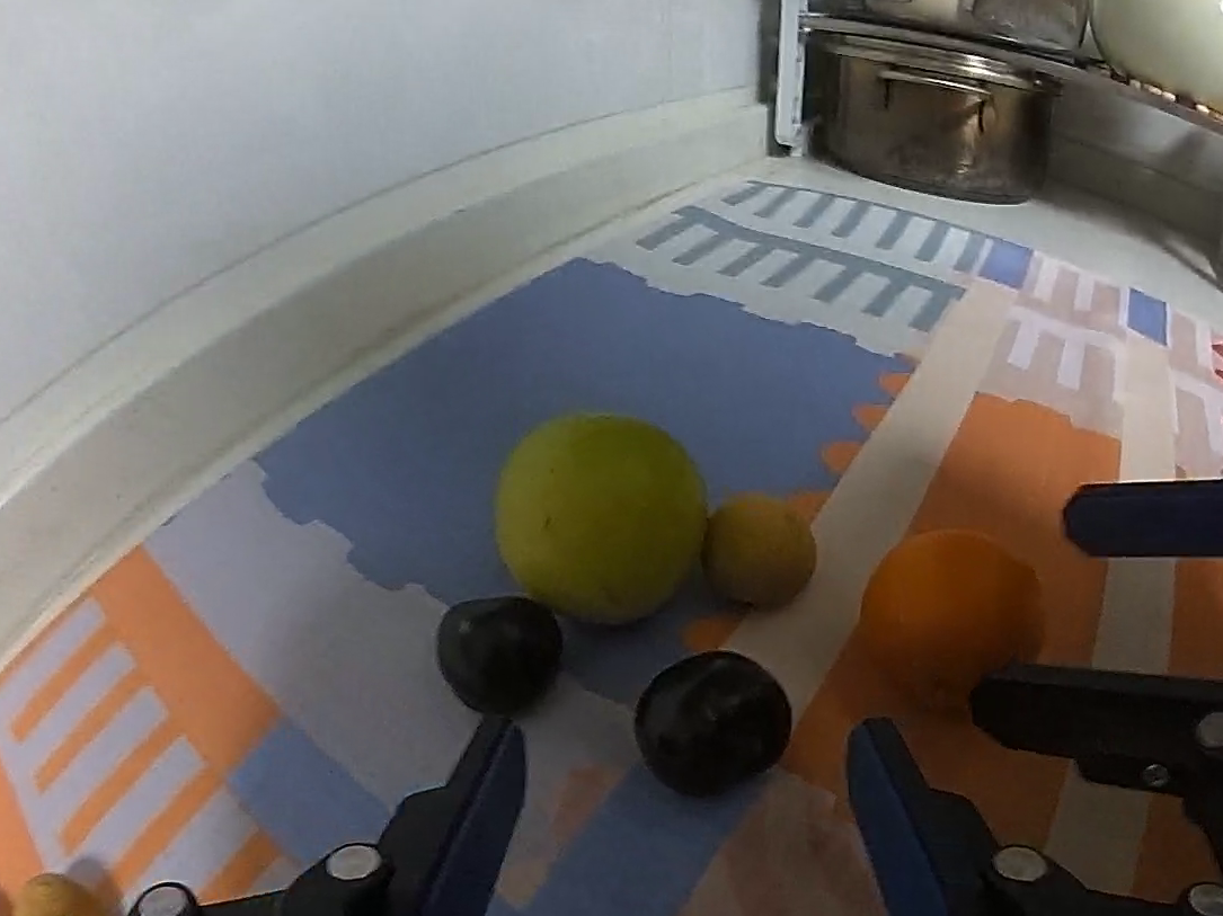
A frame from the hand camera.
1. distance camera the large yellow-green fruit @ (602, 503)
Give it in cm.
Around 14.3 cm.
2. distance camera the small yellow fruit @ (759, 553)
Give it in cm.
Around 16.0 cm.
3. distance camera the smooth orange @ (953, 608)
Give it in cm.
Around 12.9 cm.
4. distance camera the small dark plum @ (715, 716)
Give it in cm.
Around 12.7 cm.
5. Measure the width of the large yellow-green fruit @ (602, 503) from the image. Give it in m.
Around 0.047 m across.
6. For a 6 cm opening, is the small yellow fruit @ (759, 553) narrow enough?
yes
